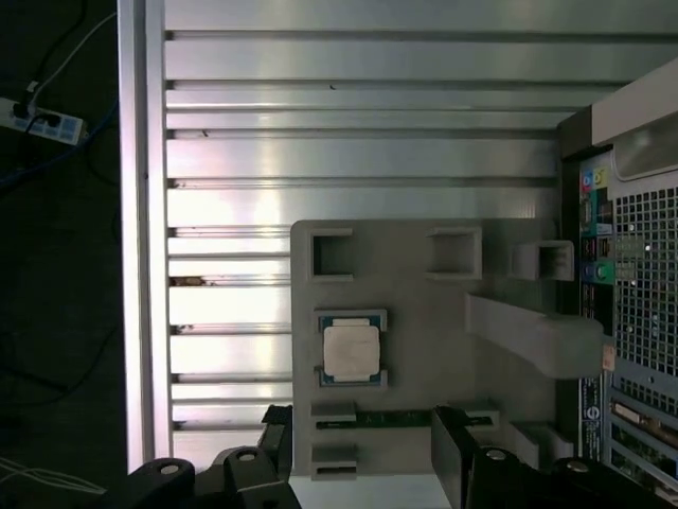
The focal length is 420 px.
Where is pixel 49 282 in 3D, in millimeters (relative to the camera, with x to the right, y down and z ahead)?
(-791, 63, 1131)

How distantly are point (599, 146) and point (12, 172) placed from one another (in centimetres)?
134.9

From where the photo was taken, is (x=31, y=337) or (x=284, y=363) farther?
(x=31, y=337)

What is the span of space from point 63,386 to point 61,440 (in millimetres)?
153

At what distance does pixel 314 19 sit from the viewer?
13.20 inches

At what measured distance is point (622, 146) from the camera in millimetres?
283

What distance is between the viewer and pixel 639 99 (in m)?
0.24

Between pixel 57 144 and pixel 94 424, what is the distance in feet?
2.53

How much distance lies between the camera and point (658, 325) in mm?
253

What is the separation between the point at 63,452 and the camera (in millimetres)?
1153

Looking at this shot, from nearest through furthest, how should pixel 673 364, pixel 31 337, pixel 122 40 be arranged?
pixel 673 364, pixel 122 40, pixel 31 337

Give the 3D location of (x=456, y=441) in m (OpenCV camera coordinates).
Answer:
(0.032, 0.050, 0.114)

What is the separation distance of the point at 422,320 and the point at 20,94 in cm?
131.3

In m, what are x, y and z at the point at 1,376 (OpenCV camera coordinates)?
(-0.925, 0.321, 1.136)

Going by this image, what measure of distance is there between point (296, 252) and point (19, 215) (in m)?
1.15

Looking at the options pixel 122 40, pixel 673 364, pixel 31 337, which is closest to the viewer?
pixel 673 364

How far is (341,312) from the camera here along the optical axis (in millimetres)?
324

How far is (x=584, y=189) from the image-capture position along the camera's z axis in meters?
0.32

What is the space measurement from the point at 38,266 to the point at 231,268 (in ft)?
3.53

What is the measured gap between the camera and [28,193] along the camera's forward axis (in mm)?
1118

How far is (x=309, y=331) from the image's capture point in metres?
0.34

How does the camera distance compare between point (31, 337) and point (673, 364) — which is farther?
point (31, 337)

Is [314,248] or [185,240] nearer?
[314,248]
